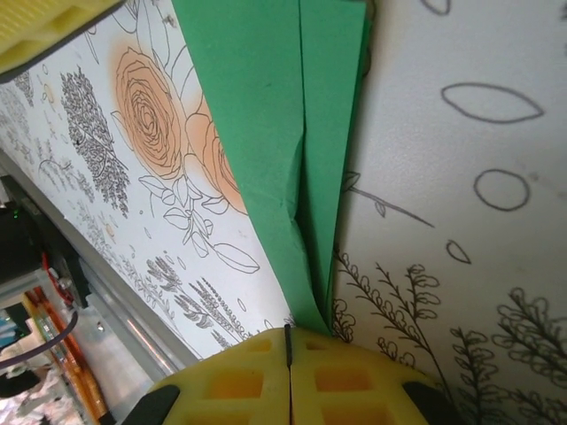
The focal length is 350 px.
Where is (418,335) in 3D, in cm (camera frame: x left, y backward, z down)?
(-2.4, -6.4, 2.3)

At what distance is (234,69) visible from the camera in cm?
6.6

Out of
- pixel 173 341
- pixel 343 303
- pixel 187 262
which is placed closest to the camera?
pixel 343 303

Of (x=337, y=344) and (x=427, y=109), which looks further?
(x=337, y=344)

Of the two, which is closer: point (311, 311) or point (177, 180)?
point (311, 311)

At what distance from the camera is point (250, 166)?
0.075 m

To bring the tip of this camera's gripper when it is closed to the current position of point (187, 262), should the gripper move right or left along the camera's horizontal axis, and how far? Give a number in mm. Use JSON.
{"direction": "left", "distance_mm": 37}

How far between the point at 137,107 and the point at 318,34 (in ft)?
0.248

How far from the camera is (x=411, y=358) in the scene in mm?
67

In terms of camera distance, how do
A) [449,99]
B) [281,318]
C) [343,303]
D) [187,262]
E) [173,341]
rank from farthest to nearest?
[173,341] → [187,262] → [281,318] → [343,303] → [449,99]

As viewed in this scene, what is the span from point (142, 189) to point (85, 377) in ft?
2.010

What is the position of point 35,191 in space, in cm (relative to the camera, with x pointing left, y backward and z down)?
(22.5, -30.8, -1.9)

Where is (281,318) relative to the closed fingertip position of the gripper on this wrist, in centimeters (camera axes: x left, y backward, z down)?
(0.3, -0.2, -0.6)

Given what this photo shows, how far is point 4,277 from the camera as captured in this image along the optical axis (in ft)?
1.056

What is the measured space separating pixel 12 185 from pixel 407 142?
45.0 cm

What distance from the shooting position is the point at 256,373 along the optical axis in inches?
2.74

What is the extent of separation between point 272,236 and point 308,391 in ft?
0.107

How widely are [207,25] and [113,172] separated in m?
0.099

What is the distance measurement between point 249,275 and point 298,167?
0.146ft

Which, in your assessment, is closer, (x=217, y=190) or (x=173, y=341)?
(x=217, y=190)

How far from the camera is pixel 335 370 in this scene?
7.1 cm

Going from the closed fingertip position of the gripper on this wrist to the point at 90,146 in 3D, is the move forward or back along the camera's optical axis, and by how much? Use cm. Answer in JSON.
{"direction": "forward", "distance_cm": 5.9}

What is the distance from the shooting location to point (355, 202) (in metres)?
0.062

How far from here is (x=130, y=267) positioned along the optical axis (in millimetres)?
185

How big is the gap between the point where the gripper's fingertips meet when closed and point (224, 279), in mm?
30

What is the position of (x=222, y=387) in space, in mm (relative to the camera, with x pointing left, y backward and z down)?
(13, -70, 35)

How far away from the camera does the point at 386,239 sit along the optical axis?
60 millimetres
